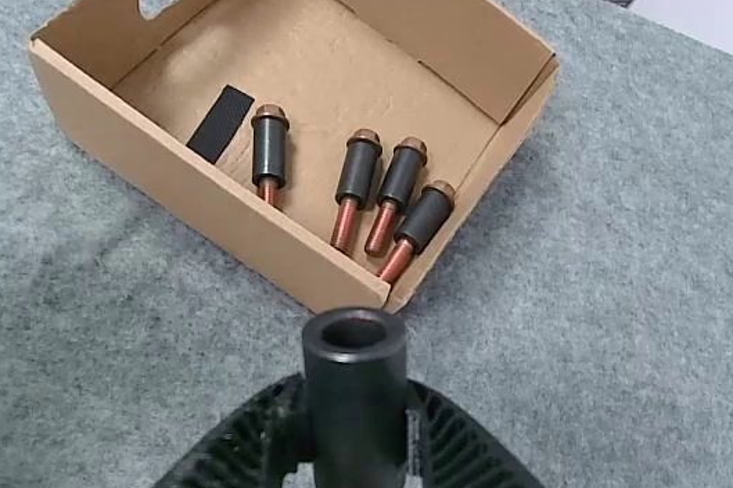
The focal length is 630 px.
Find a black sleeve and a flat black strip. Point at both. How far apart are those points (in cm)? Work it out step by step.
Black sleeve: at (356, 408), depth ≈ 12.0 cm
Flat black strip: at (221, 124), depth ≈ 34.4 cm
Offset across the image ≈ 14.8 cm
Depth offset = 34.4 − 12.0 = 22.4 cm
Total distance = √(offset across the image² + depth offset²) = √(14.8² + 22.4²) = 26.8 cm
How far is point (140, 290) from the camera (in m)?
0.311
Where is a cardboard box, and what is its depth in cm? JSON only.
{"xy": [240, 228], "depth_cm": 28.9}
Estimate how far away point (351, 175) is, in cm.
33.7
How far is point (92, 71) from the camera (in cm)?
31.1
